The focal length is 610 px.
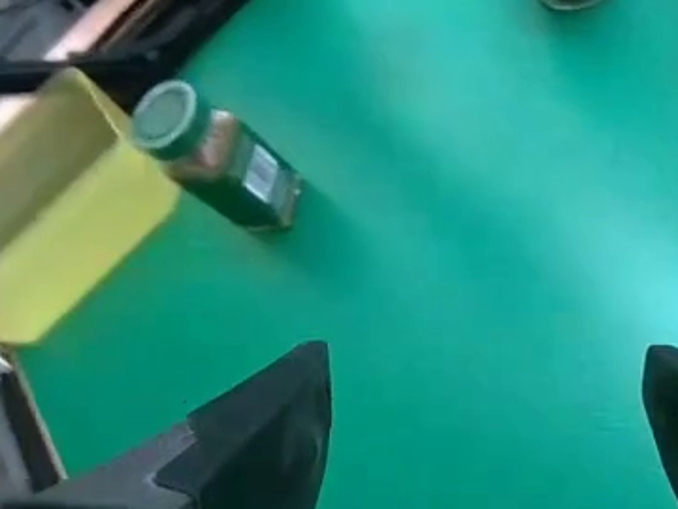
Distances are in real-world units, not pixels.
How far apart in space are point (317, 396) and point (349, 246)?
29.8cm

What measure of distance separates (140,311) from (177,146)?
160 millimetres

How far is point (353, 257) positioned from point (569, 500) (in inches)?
7.45

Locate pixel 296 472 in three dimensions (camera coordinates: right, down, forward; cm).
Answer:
(-0.6, 3.0, 8.6)

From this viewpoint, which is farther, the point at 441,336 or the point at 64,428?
the point at 64,428

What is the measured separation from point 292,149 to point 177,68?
0.537 feet

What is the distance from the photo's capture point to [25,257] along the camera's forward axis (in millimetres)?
443

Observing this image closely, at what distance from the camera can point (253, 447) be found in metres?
0.07

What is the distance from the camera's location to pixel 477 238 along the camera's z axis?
1.150 ft

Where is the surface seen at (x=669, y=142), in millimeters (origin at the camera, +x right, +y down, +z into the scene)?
(184, -63, 316)

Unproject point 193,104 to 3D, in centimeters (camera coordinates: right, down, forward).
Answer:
(-7.6, -8.0, 34.1)

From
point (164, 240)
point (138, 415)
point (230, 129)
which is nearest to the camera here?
point (230, 129)

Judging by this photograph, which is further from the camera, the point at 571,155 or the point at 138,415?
the point at 138,415

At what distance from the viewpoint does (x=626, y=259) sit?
303mm

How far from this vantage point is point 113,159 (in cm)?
42.2

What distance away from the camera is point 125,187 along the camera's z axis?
0.44 m

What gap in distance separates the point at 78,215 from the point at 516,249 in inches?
11.63

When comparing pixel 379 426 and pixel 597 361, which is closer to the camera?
pixel 597 361

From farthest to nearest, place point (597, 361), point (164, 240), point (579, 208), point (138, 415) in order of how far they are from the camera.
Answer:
point (164, 240), point (138, 415), point (579, 208), point (597, 361)

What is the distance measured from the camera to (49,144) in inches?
20.32

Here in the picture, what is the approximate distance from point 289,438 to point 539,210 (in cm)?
28.8

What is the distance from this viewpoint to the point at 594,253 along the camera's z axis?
12.32 inches

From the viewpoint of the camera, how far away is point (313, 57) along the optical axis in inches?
18.66
